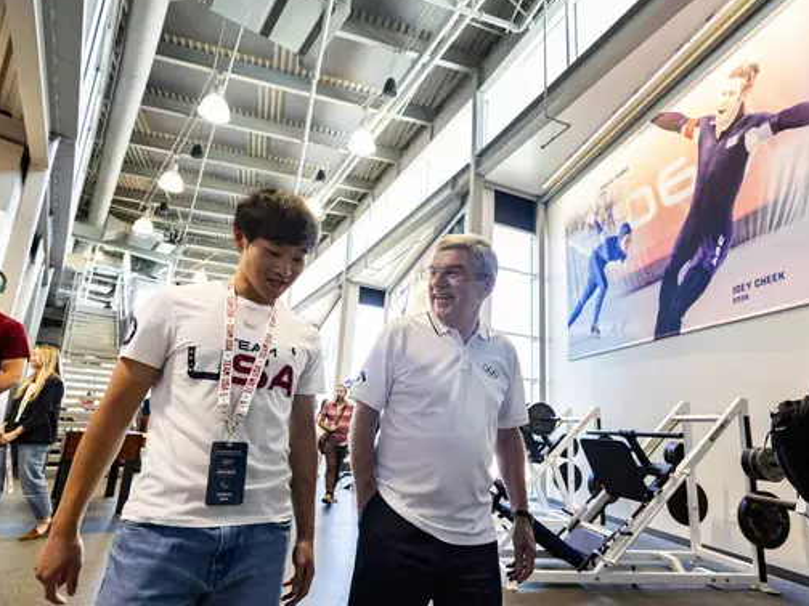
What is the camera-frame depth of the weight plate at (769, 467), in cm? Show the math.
Opposite edges: (769, 447), (769, 482)
True size across the view ≈ 18.4 cm
Size in the image = 482 - 447 = 35 px
Focal length ≈ 530 px
Depth = focal length × true size / size in the image = 530 × 18.4 / 35 = 278.6 cm
